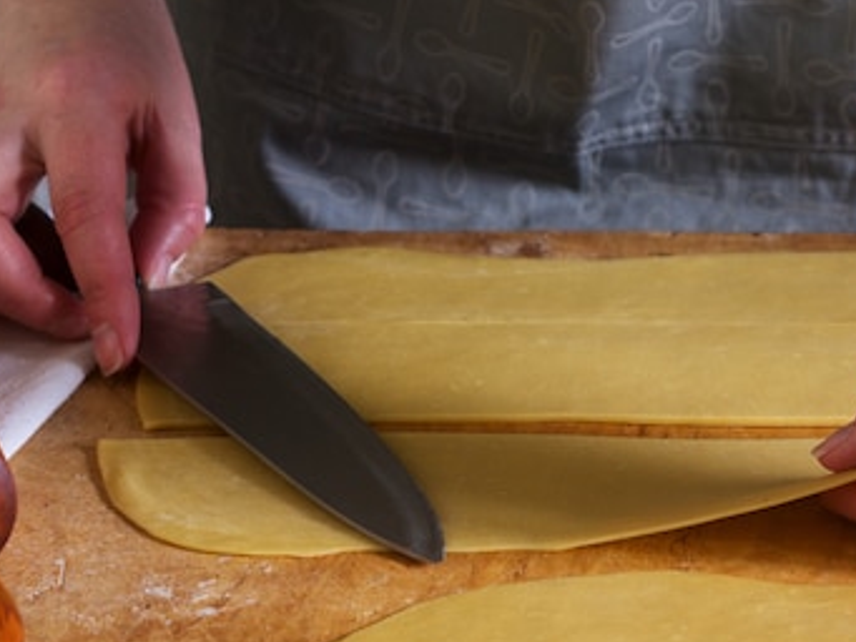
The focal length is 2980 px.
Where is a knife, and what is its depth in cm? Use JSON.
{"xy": [269, 402], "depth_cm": 92.8}
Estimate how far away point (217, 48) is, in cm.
119.3
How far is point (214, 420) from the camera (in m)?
0.924
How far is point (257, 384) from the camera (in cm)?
93.9
